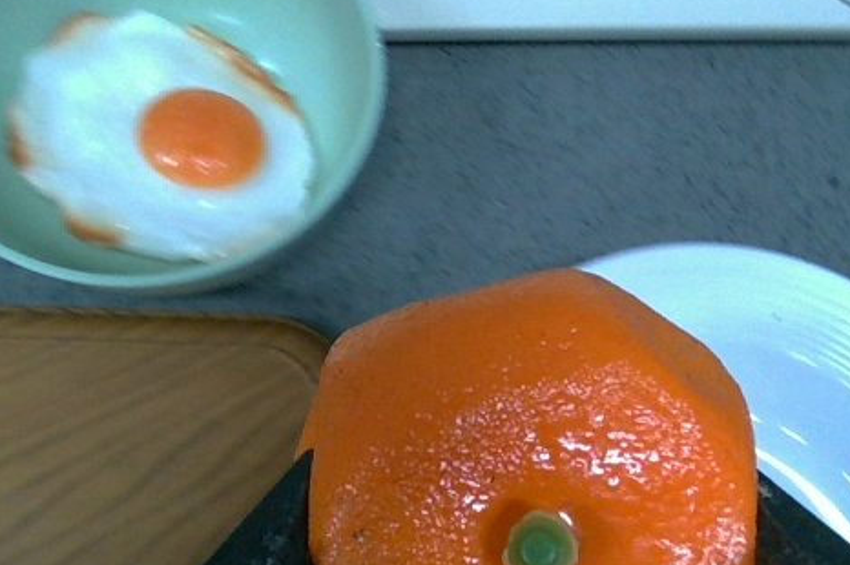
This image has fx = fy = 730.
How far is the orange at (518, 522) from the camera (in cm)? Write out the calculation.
True span ~ 5.1 cm
Opposite edges: (310, 522), (754, 522)
Span in the image = 754 - 310 = 444 px
Depth = focal length * true span / span in the image = 730 * 5.1 / 444 = 8.4 cm
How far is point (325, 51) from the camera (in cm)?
23.8
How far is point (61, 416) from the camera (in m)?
0.220
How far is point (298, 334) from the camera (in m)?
0.238
